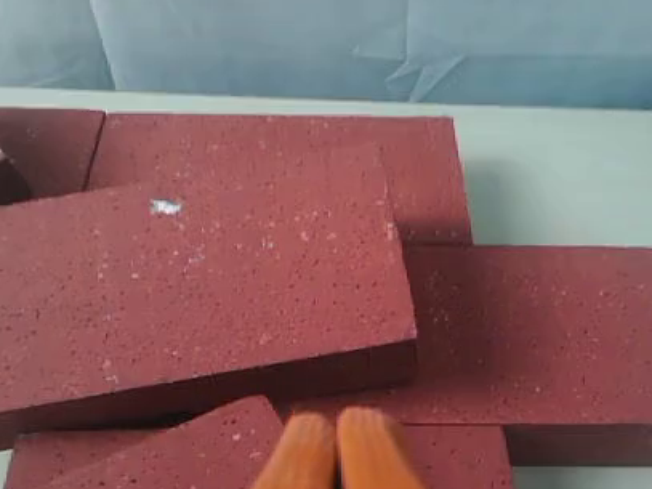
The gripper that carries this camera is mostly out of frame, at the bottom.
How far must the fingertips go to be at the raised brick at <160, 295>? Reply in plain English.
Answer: The raised brick at <160, 295> is 280 millimeters away.
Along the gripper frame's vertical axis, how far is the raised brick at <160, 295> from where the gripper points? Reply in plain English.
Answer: Move 78 millimeters down.
